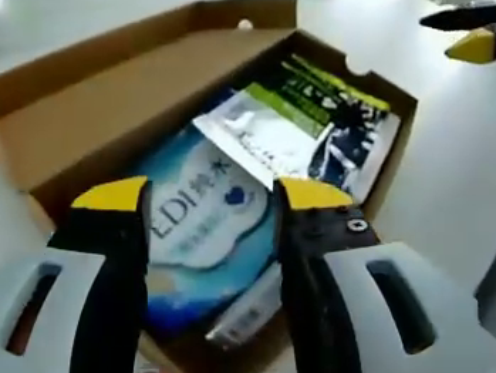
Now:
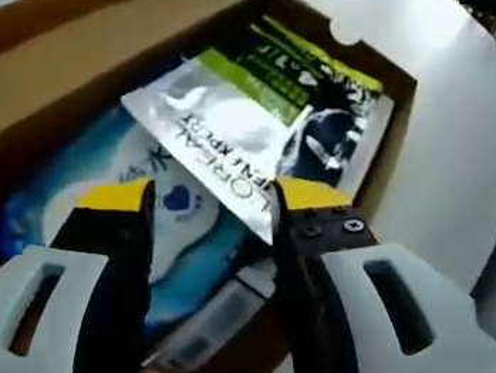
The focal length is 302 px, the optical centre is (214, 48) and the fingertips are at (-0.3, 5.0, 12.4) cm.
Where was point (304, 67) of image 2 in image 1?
[326, 94]
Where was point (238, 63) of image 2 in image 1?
[275, 93]
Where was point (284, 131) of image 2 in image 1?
[313, 143]
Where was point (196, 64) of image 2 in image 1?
[244, 95]
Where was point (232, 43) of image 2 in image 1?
[268, 77]
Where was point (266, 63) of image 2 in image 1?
[296, 92]
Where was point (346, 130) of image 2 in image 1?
[361, 141]
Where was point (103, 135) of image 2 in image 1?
[175, 150]
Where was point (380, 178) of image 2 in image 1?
[385, 183]
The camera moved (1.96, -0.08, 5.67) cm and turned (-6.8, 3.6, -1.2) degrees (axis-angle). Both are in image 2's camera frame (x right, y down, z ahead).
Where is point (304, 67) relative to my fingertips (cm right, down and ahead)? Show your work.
In image 1: (326, 94)
Lens distortion: small
Without the rotation = (326, 94) rotated by (6.8, -3.6, 1.2) degrees = (303, 59)
Shift in y = 59 - 67 = -8 px, too small to triangulate
Depth ~ 21.2 cm
Right of the camera ~ 6.6 cm
Down from the camera ~ 1.4 cm
Offset = (right, down, depth) - fingertips = (6.6, 1.4, 21.2) - (-0.3, 5.0, 12.4) = (6.9, -3.6, 8.8) cm
Is that point where the fingertips would close? no
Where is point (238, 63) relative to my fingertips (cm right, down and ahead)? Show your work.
In image 1: (275, 93)
Lens distortion: too large to triangulate
Depth ~ 19.9 cm
Right of the camera = (x - centre x) * depth / focal length = (238 - 214) * 19.9 / 302 = 1.6 cm
Down from the camera = (y - centre y) * depth / focal length = (63 - 48) * 19.9 / 302 = 1.0 cm
Offset = (right, down, depth) - fingertips = (1.6, 1.0, 19.9) - (-0.3, 5.0, 12.4) = (1.9, -4.0, 7.5) cm
Is that point where the fingertips would close? no
